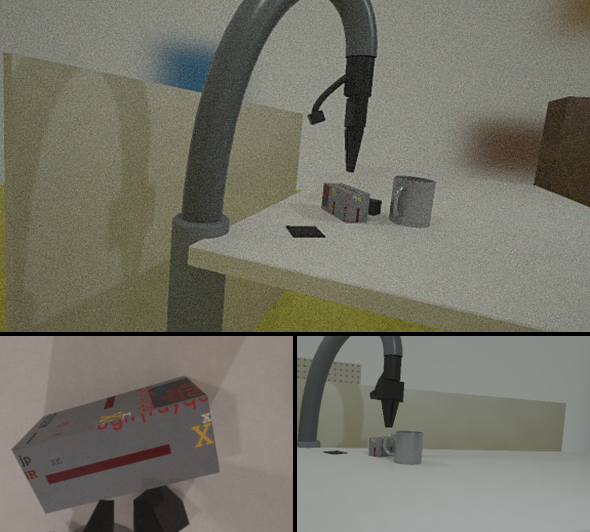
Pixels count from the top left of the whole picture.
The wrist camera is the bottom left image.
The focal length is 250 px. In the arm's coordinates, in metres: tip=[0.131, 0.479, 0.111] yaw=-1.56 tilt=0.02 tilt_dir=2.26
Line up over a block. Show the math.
Block: pixel (166, 508)
Spot straight below the gripper: (125, 471)
Gap right in the image: about 0.032 m
Gap up in the image: about -0.050 m
Image right, in the arm's axes = (cos(yaw), sin(yaw)) = (cos(-1.56), sin(-1.56)) = (0.011, -1.000)
Image up, in the arm's axes = (-sin(yaw), cos(yaw)) = (1.000, 0.011)
Move = gap right * image right + gap up * image up = 0.032 * (0.011, -1.000) + (-0.050) * (1.000, 0.011) = (-0.050, -0.033) m
New position = tip + move = (0.131, 0.479) + (-0.050, -0.033) = (0.081, 0.446) m
Distance to move = sqrt((-0.050)^2 + (-0.033)^2) = 0.060 m
Lined up to begin with (within 0.02 m)? 0.060 >= 0.02, so no
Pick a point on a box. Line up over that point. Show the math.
Box: pixel (119, 445)
Spot straight below the gripper: (125, 471)
Gap right in the image: about -0.003 m
Gap up in the image: about 0.017 m
Image right, in the arm's axes = (cos(yaw), sin(yaw)) = (cos(-1.56), sin(-1.56)) = (0.011, -1.000)
Image up, in the arm's axes = (-sin(yaw), cos(yaw)) = (1.000, 0.011)
Move = gap right * image right + gap up * image up = -0.003 * (0.011, -1.000) + 0.017 * (1.000, 0.011) = (0.017, 0.003) m
New position = tip + move = (0.131, 0.479) + (0.017, 0.003) = (0.148, 0.482) m
Distance to move = sqrt(0.017^2 + 0.003^2) = 0.017 m
Lined up to begin with (within 0.02 m)? 0.017 < 0.02, so yes
